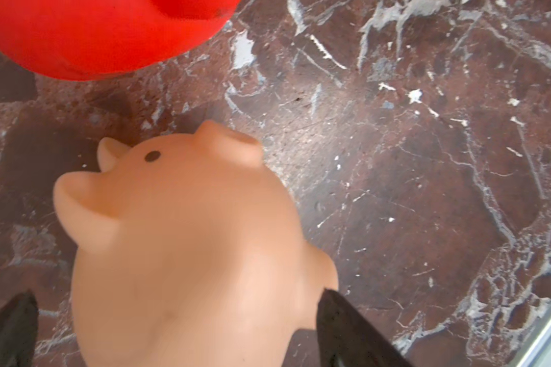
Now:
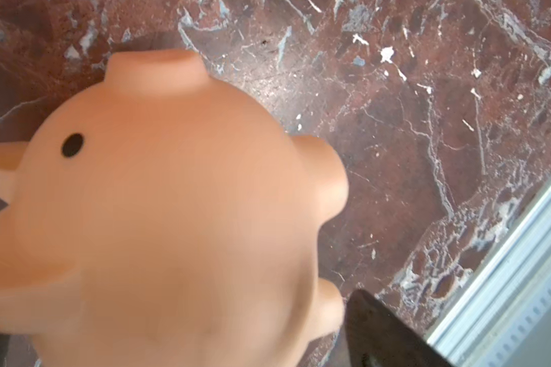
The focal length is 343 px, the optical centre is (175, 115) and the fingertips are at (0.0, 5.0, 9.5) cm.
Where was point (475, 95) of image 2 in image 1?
[516, 122]
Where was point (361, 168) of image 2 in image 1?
[405, 200]
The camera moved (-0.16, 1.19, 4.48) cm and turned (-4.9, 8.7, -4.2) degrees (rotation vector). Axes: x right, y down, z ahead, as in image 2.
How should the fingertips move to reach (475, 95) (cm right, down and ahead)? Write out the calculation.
Same point in image 1: (516, 122)
Lens distortion: small
Corrected for the turn = (516, 122) rotated by (4.9, -8.7, 4.2) degrees = (425, 114)
Disparity in x = 425 - 475 = -50 px
Pixels from centre = 425 - 175 = 250 px
Depth = (focal length * move right - pixels from centre * move ahead) / disparity = (343 * (-0.16) - 250 * 4.48) / (-50) = (-54.88 - 1120) / (-50) = -1174.88 / (-50) = 23.5 cm
Right of the camera = (x - centre x) * depth / focal length = (475 - 175) * 23.5 / 343 = 20.6 cm
Down from the camera = (y - centre y) * depth / focal length = (95 - 115) * 23.5 / 343 = -1.4 cm
Offset = (right, down, depth) - fingertips = (20.6, -1.4, 23.5) - (0.0, 5.0, 9.5) = (20.6, -6.4, 14.0) cm
Between the fingers? no
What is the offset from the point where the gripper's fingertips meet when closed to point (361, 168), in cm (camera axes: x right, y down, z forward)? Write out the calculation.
Same point in image 1: (405, 200)
Lens distortion: small
Corrected for the turn = (405, 200) rotated by (4.9, -8.7, 4.2) degrees = (328, 177)
Disparity in x = 328 - 361 = -33 px
Pixels from centre = 328 - 175 = 153 px
Depth = (focal length * move right - pixels from centre * move ahead) / disparity = (343 * (-0.16) - 153 * 4.48) / (-33) = (-54.88 - 685.44) / (-33) = -740.32 / (-33) = 22.4 cm
Right of the camera: about 12.2 cm
Down from the camera: about 3.3 cm
Offset = (right, down, depth) - fingertips = (12.2, 3.3, 22.4) - (0.0, 5.0, 9.5) = (12.2, -1.7, 12.9) cm
Between the fingers? no
